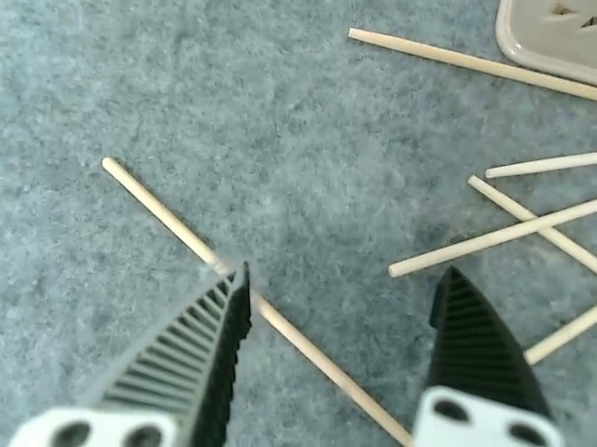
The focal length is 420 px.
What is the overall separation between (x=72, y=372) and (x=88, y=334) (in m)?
0.015

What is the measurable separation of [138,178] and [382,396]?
0.460 feet

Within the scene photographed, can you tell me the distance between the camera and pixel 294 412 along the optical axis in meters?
0.171

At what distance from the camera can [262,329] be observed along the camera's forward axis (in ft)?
0.580

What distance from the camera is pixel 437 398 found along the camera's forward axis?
0.075 m

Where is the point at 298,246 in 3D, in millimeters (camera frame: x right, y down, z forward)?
(0, 9, 185)

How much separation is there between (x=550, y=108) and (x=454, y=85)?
0.049 metres

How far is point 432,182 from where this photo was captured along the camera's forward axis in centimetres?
19.4

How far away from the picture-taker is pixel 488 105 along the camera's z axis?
205 millimetres

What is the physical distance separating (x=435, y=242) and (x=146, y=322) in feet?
0.423

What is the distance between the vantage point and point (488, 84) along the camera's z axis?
0.680 ft

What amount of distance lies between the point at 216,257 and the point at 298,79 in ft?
0.304

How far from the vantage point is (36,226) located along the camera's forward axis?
0.590ft

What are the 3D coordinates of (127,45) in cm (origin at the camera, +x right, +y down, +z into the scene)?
(-8.0, -8.5, 20.0)

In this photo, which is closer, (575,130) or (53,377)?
(53,377)

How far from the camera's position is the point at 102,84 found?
0.195 metres

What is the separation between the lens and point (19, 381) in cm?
16.7

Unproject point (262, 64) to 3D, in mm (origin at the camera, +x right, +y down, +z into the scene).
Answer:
(-17, -77, 201)

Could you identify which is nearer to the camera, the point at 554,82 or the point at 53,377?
the point at 53,377

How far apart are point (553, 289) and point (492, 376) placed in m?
0.127
